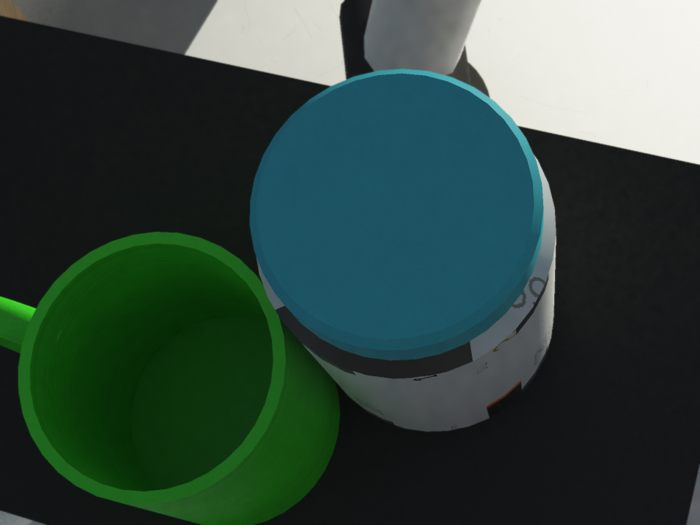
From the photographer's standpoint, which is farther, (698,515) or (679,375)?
(698,515)

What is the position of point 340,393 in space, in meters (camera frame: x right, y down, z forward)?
(-0.003, 0.039, 0.378)

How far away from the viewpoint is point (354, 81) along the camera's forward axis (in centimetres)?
28.4

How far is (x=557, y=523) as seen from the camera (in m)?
0.359

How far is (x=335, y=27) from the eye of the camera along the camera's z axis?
42.93 inches

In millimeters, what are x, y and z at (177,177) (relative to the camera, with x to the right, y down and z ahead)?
(-56, -27, 405)

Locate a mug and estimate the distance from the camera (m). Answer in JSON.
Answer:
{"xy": [172, 383], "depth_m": 0.383}

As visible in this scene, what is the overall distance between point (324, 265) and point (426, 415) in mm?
79

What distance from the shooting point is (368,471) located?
0.371m

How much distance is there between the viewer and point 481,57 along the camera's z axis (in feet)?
3.486

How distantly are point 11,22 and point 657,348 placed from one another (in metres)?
0.240

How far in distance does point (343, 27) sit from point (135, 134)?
0.542 metres

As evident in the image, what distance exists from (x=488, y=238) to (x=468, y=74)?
67.0 centimetres

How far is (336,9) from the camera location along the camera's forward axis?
1.095 metres

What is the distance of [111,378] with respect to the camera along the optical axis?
36.2 centimetres

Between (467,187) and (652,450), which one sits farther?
(652,450)

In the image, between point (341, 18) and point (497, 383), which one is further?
point (341, 18)

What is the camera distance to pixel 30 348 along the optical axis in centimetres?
30.8
